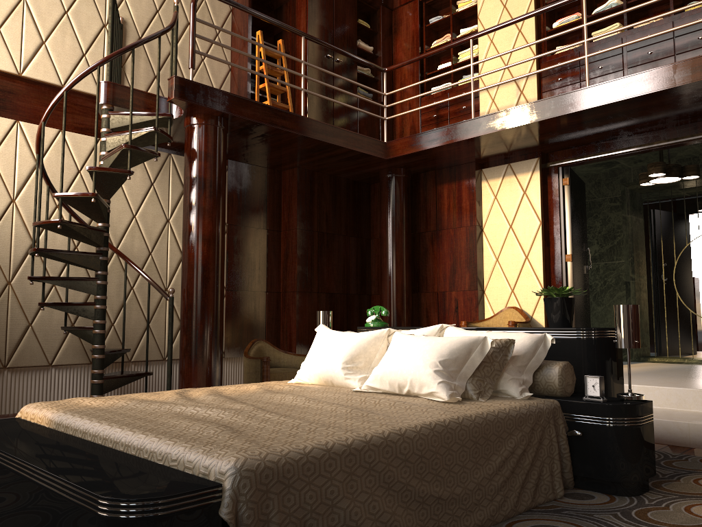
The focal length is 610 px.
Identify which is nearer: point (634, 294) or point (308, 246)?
point (308, 246)

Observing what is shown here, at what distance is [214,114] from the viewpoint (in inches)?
175

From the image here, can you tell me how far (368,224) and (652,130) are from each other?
291 centimetres

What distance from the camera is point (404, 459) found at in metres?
1.76

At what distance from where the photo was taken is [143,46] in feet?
16.9

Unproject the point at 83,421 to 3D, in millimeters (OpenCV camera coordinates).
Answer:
(-870, 514, 1976)

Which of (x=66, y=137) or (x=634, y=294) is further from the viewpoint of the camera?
(x=634, y=294)

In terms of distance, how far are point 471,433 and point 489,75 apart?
457cm

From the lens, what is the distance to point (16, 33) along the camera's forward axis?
4.43 m

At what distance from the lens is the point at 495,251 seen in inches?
222

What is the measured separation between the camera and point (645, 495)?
241cm

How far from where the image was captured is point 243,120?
4576mm

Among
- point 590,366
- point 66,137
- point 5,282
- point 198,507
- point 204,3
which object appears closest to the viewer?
point 198,507

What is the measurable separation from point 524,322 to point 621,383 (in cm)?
218

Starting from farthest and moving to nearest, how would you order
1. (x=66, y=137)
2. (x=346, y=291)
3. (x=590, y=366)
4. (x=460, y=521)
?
(x=346, y=291), (x=66, y=137), (x=590, y=366), (x=460, y=521)

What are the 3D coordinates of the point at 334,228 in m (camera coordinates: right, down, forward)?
(-0.17, -0.36, 6.25)

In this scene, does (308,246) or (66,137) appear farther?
(308,246)

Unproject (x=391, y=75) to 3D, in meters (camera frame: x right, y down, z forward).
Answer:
(0.44, -2.08, 6.74)

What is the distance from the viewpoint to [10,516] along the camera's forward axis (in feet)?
5.39

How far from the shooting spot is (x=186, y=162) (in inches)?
175

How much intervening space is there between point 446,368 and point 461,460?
508mm

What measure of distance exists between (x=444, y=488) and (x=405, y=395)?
2.24 feet

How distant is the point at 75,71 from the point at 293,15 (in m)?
2.27
